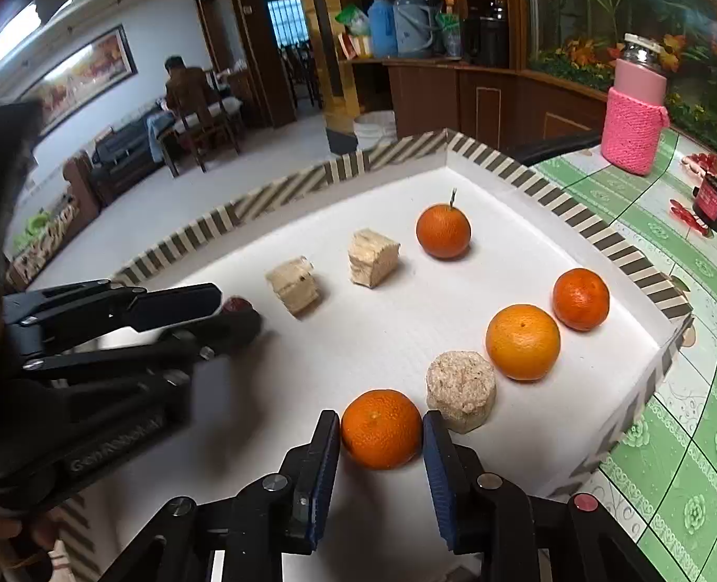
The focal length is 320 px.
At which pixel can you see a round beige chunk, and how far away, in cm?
(460, 390), 11.3 cm

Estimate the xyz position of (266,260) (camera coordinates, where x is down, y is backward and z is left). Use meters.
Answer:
(-0.021, -0.205, 0.060)

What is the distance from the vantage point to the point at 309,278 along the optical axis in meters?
0.16

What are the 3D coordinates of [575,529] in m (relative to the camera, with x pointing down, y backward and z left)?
(0.051, -0.045, -0.049)

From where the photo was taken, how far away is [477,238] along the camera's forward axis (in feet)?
0.64

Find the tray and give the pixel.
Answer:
[650, 386]

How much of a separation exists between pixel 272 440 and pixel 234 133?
11.148 feet

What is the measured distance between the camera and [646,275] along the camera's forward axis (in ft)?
0.42

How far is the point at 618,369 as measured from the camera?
124 millimetres

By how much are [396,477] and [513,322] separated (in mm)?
79

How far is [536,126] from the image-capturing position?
1.06 metres

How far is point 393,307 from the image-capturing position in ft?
0.55

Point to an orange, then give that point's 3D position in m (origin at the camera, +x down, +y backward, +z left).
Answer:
(381, 428), at (0.046, -0.102, -0.008)

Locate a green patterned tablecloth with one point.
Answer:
(713, 439)

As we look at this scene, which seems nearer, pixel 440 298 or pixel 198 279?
pixel 440 298

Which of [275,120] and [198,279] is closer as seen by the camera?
[198,279]

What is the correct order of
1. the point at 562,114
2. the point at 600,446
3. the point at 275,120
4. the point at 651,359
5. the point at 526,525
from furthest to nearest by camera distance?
the point at 275,120, the point at 562,114, the point at 651,359, the point at 600,446, the point at 526,525

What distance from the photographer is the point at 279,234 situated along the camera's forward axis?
0.720 ft

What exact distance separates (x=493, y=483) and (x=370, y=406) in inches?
2.07

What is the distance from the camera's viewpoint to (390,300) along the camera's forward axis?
6.71 inches

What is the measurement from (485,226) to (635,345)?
4.85 inches
